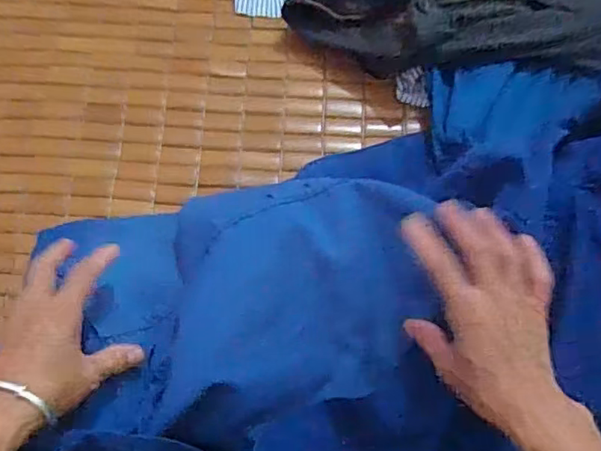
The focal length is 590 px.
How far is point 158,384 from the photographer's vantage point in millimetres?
413

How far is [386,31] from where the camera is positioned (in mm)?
629

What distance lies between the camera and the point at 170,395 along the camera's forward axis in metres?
0.409

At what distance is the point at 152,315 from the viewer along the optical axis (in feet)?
1.456

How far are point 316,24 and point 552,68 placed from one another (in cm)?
23.5

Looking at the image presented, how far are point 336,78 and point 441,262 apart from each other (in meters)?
0.298

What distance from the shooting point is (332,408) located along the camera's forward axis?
45.2cm

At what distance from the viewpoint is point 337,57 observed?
656 mm

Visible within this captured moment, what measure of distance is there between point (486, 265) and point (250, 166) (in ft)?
0.917

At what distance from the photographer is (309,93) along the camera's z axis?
64.3cm

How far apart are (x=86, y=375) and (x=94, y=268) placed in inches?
3.29

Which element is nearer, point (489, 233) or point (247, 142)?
point (489, 233)

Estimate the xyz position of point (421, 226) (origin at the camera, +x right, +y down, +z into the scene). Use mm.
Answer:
(84, 4, 430)

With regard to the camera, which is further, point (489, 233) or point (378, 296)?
point (378, 296)

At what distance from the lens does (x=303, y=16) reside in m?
0.654

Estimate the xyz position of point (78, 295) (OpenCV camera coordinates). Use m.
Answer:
(-0.158, 0.051, 0.397)

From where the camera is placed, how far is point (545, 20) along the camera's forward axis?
0.616 meters

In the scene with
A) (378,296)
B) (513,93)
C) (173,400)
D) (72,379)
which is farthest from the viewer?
(513,93)

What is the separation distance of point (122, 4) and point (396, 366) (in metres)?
0.499

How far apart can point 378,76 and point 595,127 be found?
216 millimetres

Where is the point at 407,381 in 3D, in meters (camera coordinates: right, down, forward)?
(0.083, 0.127, 0.463)

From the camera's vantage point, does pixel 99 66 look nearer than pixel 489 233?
No

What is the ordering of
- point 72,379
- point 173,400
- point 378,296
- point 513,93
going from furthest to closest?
point 513,93, point 378,296, point 173,400, point 72,379
